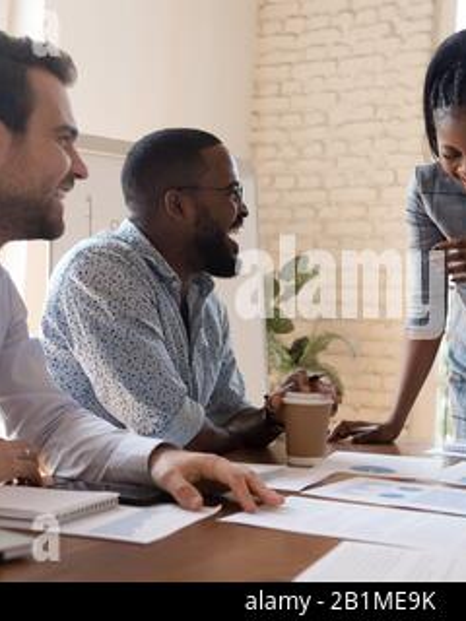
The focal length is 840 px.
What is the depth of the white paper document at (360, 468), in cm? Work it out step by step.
Edge pixels: (259, 475), (445, 461)
True size ≈ 30.1 cm
Size in the image = √((445 - 259)² + (475 - 461)²) = 187 px
Depth = focal length · true size / size in the image = 840 · 30.1 / 187 = 135.2 cm
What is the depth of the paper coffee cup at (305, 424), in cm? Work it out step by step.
Edge pixels: (308, 392), (308, 466)
True size ≈ 12.3 cm
Size in the image = 466 - 392 = 74 px
Depth = focal length · true size / size in the image = 840 · 12.3 / 74 = 139.6 cm
